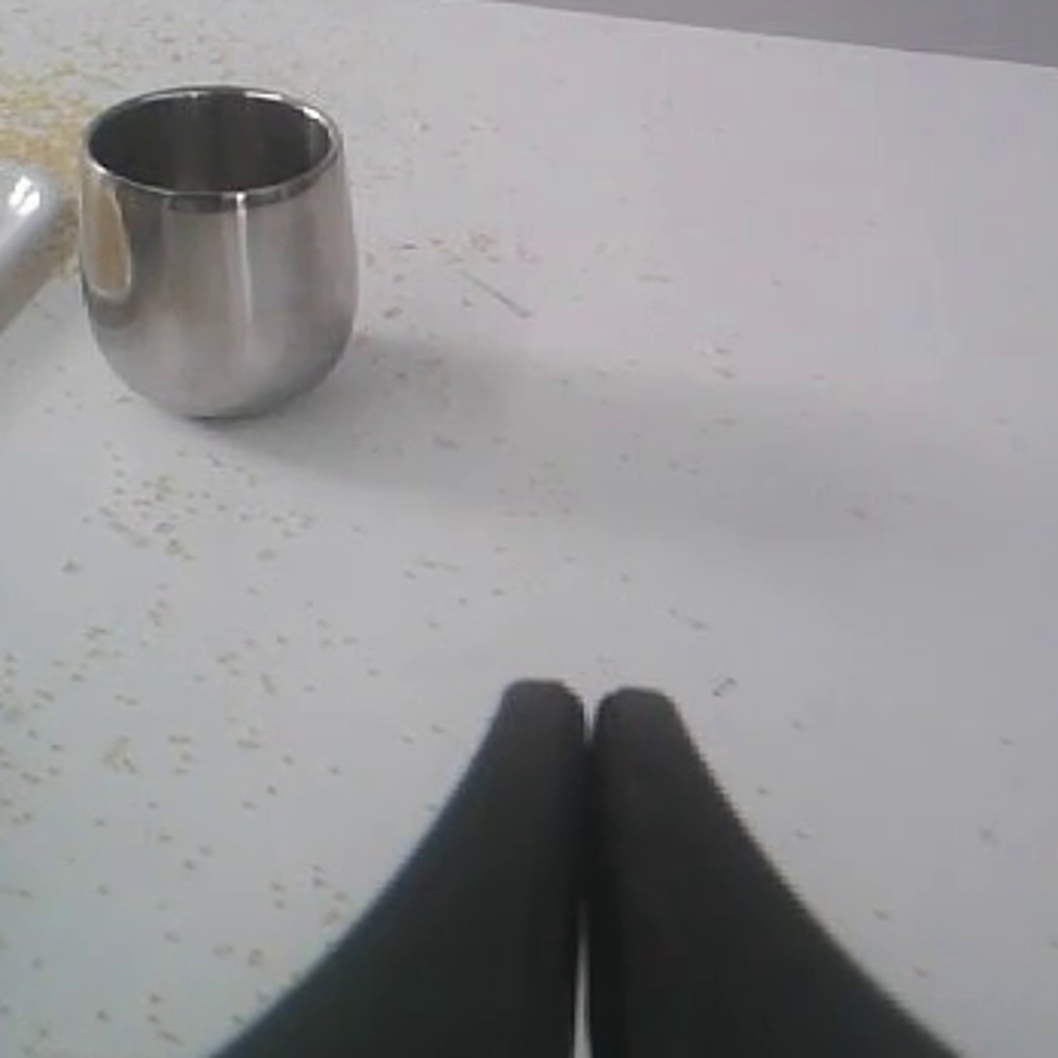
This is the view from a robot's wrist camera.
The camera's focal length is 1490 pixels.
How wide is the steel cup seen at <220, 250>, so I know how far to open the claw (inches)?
approx. 2.9 in
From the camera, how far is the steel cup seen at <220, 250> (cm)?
approx. 38.6 cm
